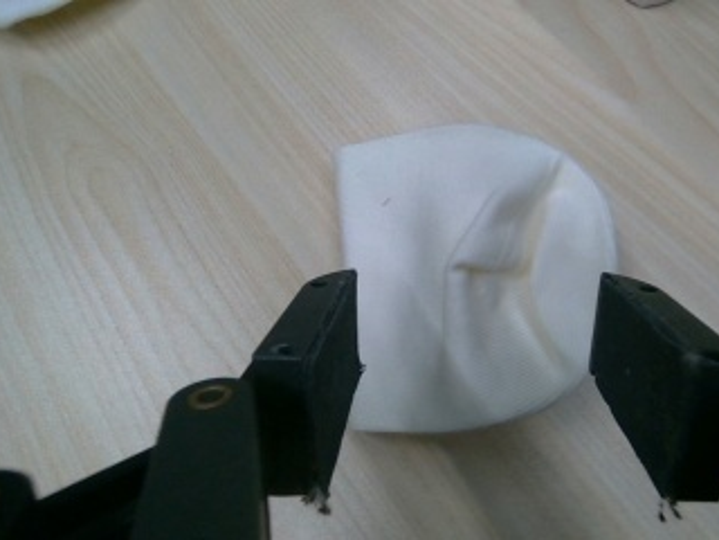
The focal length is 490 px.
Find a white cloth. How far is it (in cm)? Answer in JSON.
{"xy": [477, 219], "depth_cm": 12.5}
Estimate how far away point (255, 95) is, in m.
0.176
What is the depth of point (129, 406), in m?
0.138
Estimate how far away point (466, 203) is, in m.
0.129
